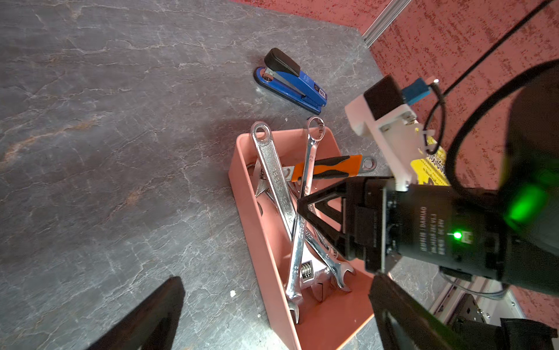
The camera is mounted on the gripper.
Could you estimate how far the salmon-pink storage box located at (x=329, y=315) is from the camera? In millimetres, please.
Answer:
250
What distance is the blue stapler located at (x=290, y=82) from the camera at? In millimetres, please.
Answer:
375
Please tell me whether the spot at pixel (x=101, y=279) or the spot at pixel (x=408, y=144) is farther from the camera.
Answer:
spot at pixel (x=101, y=279)
